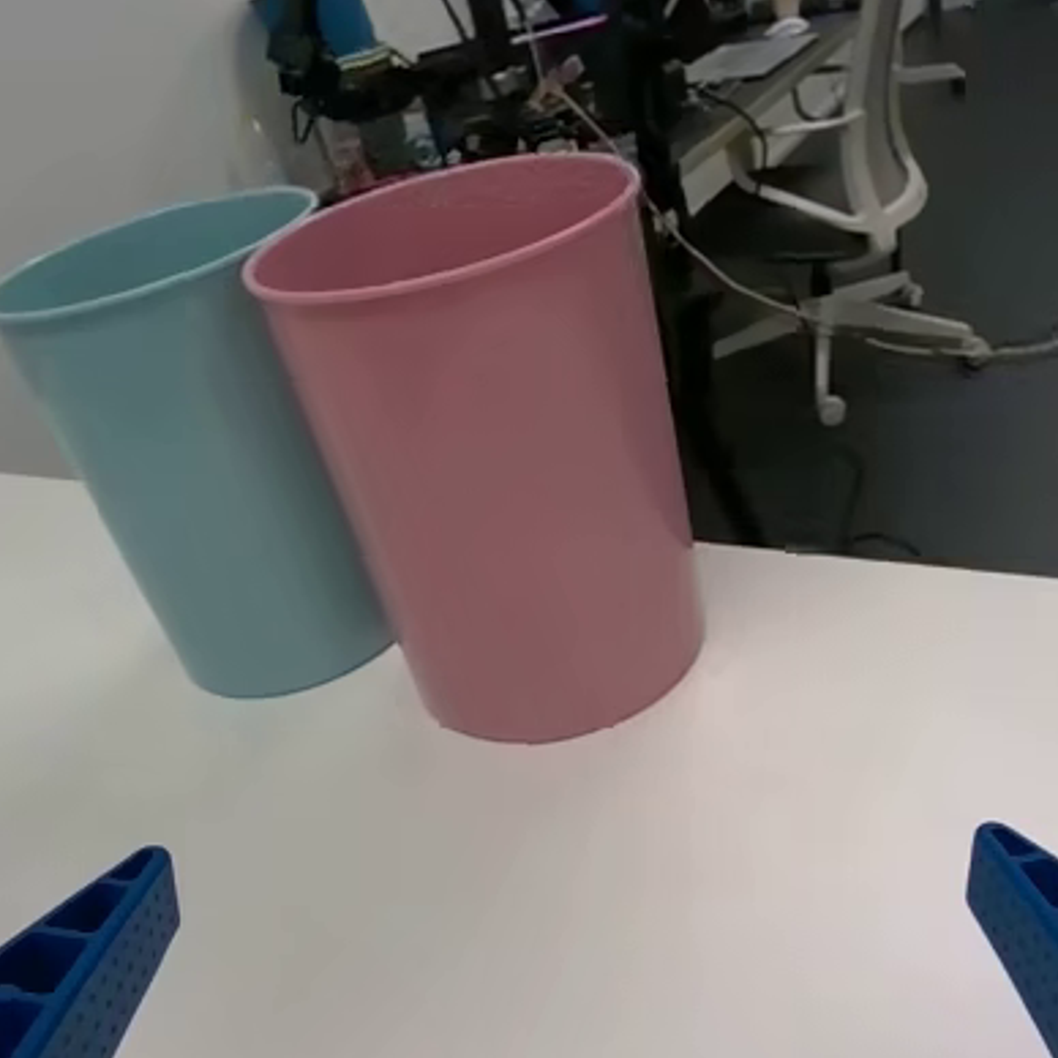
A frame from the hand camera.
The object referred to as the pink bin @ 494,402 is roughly 27 centimetres long.
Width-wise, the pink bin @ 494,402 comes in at 14 centimetres.
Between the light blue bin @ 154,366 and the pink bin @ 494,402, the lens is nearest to the pink bin.
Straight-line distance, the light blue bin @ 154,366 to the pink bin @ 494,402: 17 centimetres.
